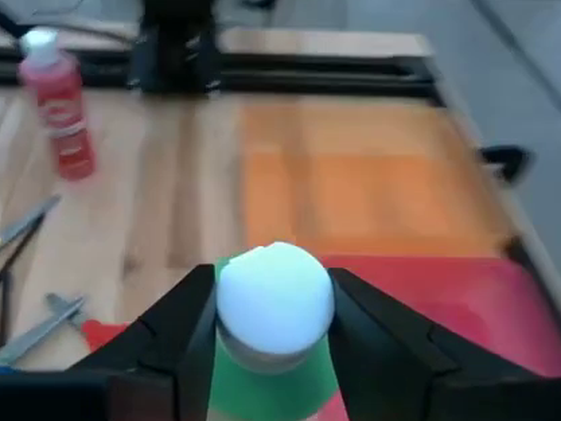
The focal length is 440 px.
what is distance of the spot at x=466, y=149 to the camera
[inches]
20.1 inches.
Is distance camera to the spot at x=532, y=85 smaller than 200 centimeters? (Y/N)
N.
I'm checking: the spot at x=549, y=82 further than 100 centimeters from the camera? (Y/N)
Y.
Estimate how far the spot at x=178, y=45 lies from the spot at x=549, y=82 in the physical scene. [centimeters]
264.0 centimeters.
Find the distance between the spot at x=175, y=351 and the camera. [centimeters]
6.3 centimeters.
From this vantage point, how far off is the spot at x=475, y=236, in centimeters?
42.5 centimeters.
